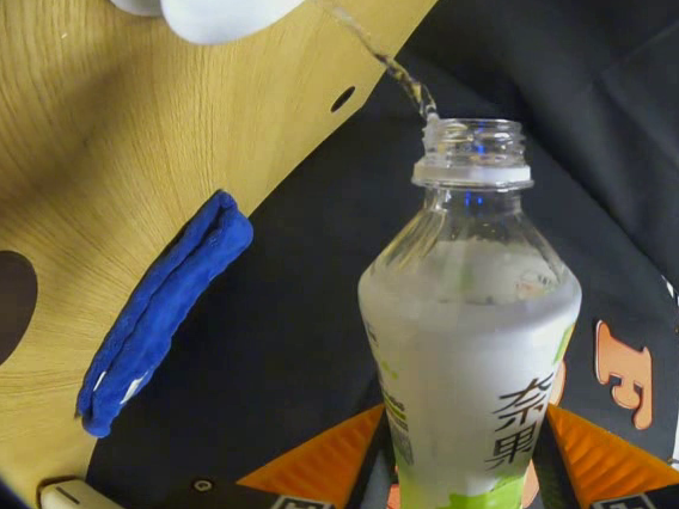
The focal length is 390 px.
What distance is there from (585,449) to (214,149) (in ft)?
0.979

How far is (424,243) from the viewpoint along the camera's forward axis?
8.5cm

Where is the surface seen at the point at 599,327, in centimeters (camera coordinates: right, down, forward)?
(54.2, 19.1, 66.4)

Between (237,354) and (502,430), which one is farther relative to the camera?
(237,354)

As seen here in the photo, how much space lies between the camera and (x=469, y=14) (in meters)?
0.645

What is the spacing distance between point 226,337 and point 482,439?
1.312 feet

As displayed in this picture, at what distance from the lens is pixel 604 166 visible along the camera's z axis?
0.736 metres

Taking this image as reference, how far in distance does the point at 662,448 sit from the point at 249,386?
1.073m

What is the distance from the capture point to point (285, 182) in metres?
0.550

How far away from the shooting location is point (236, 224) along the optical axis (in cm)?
37.1

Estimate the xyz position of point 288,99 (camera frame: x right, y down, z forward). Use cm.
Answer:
(-5.5, -15.6, 32.3)

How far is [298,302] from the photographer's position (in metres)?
0.485

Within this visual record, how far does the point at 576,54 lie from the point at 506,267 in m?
0.892

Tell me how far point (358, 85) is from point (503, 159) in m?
0.481

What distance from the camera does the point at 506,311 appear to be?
0.069 m

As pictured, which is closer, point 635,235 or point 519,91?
point 519,91

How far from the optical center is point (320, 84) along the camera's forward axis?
36.1 cm

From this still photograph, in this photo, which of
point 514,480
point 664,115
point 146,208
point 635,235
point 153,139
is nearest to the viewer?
point 514,480

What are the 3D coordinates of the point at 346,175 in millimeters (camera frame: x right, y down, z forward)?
(7, -138, 581)

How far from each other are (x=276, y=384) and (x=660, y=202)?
3.326 feet

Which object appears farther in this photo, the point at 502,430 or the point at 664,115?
the point at 664,115

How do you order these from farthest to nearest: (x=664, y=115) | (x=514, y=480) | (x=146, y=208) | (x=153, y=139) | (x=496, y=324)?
(x=664, y=115) > (x=146, y=208) > (x=153, y=139) > (x=514, y=480) > (x=496, y=324)

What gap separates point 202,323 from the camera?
0.438m
